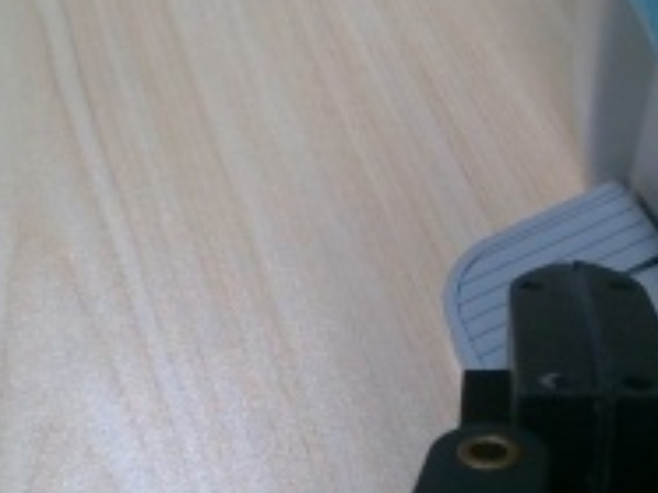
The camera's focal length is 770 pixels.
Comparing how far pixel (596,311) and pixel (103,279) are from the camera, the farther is pixel (103,279).
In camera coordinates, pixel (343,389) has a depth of 5.0 in.
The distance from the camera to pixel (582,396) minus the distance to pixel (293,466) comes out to -2.1 in.
